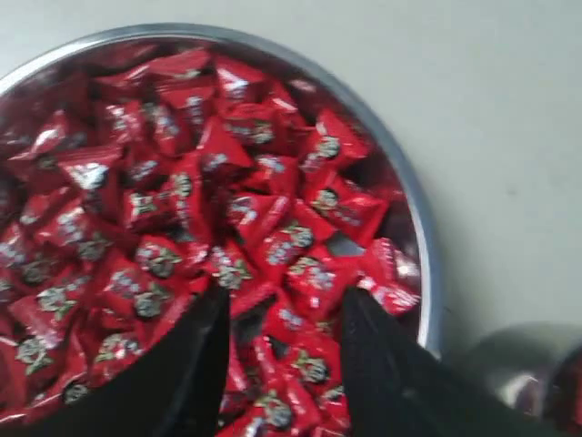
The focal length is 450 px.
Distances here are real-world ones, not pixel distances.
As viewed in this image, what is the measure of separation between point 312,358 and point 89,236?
0.11 metres

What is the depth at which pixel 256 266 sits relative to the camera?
214mm

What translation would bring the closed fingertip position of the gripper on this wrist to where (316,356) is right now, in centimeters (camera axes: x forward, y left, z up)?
(7.4, -1.2, -3.6)

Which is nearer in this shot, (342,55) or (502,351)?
(502,351)

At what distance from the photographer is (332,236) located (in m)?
0.23

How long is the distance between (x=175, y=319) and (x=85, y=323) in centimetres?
4.3

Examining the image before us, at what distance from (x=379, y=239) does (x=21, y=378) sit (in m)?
0.17

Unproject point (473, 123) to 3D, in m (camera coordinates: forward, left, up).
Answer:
(0.253, -0.103, 0.043)

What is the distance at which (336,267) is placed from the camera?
20.4 centimetres

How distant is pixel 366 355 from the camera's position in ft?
0.30

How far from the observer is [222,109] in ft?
0.72

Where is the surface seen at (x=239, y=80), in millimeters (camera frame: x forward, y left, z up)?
(228, 25, 61)

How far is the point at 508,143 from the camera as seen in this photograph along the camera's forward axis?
0.25 m

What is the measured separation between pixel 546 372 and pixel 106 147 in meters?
0.20

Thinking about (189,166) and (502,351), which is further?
(189,166)

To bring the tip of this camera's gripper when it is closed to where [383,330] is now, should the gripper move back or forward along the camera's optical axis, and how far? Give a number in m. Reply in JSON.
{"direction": "back", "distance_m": 0.028}

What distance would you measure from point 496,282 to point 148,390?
20.2 centimetres

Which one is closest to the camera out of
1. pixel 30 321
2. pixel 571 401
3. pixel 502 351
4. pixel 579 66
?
pixel 571 401

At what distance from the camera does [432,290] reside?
0.19 meters

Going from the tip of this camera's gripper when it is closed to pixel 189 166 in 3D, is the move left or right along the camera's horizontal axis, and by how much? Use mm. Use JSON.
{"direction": "left", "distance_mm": 46}

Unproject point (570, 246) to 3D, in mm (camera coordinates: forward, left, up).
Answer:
(233, -145, -24)

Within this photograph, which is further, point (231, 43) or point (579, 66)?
point (579, 66)

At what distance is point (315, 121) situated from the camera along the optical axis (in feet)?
0.76

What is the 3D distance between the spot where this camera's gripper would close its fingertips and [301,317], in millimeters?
82

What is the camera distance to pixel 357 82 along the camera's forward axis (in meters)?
0.26

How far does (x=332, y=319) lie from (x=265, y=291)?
1.30 inches

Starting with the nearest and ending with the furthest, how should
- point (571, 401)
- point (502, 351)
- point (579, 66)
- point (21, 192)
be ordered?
point (571, 401), point (502, 351), point (21, 192), point (579, 66)
